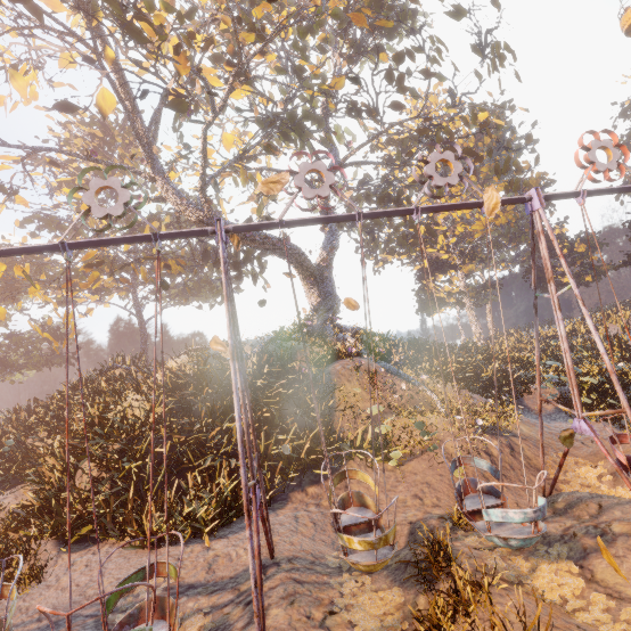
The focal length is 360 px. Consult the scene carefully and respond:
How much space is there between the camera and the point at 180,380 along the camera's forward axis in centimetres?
1310

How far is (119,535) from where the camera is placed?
9116 millimetres

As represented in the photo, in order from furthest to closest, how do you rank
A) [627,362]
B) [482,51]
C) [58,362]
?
[58,362]
[627,362]
[482,51]

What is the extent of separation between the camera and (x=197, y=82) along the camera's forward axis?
585 centimetres

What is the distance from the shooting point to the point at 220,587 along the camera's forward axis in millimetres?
6813

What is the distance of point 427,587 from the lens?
5.84 metres

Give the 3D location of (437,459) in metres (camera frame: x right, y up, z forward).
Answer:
(3.49, -4.09, 10.13)

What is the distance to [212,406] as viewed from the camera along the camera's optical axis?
11768mm

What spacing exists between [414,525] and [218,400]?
21.9ft

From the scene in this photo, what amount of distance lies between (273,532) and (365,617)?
3.02m

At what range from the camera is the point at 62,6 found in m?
15.6

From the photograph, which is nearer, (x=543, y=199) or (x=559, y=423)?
(x=543, y=199)

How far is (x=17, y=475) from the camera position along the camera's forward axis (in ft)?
55.5

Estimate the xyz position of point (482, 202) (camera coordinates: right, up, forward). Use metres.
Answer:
(3.20, 2.16, 6.82)

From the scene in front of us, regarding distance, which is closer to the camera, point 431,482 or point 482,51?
point 431,482

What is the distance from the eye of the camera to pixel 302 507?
9.51 metres

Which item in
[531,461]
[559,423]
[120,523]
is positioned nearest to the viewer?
[120,523]

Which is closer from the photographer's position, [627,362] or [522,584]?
[522,584]

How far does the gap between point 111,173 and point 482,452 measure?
4192cm

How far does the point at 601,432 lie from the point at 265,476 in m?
11.8

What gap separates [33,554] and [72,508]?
41.9 inches

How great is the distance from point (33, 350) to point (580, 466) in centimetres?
4842

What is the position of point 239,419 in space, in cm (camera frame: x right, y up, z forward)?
(-106, -148, 522)
